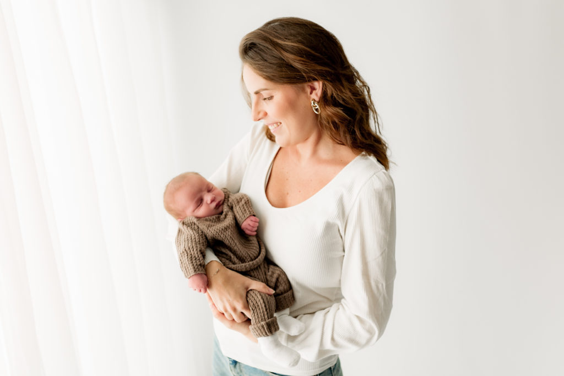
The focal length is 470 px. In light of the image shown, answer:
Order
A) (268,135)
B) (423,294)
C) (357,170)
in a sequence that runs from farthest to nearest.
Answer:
1. (423,294)
2. (268,135)
3. (357,170)

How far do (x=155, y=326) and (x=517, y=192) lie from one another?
5.03 ft

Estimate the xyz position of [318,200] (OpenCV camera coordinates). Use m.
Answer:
(0.10, 0.03, 1.26)

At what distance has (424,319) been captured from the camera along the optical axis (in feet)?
7.10

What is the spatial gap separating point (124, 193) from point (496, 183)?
1.44 m

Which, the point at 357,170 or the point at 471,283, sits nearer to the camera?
the point at 357,170

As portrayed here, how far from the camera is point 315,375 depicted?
136 cm

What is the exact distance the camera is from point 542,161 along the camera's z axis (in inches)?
70.2

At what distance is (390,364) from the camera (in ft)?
7.54

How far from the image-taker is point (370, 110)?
1356 mm

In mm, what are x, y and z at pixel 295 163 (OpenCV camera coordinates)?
(40, -72, 1394)

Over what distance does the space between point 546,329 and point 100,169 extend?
1.85 m

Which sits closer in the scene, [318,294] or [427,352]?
[318,294]

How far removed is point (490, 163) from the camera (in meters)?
1.86

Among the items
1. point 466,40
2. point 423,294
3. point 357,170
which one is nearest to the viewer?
point 357,170

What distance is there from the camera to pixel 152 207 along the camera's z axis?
75.4 inches

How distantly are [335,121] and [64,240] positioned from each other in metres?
0.84

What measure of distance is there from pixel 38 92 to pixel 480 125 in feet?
5.09

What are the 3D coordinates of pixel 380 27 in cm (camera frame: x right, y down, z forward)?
(40, -65, 188)

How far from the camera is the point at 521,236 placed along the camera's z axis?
6.13 ft

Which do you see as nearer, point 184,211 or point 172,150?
point 184,211

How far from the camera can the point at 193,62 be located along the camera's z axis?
2188 millimetres

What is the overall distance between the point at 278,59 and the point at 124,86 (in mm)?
772
